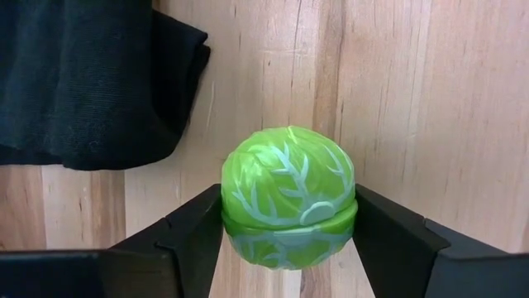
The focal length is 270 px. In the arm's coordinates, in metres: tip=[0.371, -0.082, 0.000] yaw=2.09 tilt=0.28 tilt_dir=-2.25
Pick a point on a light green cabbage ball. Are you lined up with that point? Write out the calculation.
Light green cabbage ball: at (288, 197)
Spot straight below the gripper: (290, 198)
Offset right in the image ≈ 0.000 m
Offset up in the image ≈ 0.009 m
Image right, in the arm's axes = (cos(yaw), sin(yaw)) = (cos(2.09), sin(2.09)) = (-0.496, 0.868)
Image up, in the arm's axes = (-sin(yaw), cos(yaw)) = (-0.868, -0.496)
Move = offset right · image right + offset up · image up = 0.000 · (-0.496, 0.868) + 0.009 · (-0.868, -0.496) = (-0.008, -0.004) m
Target = tip + move = (0.371, -0.082) + (-0.008, -0.004) = (0.363, -0.086) m
Length of the move = √((-0.008)² + (-0.004)²) = 0.009 m
Lined up (within 0.02 m)? 0.009 < 0.02, so yes
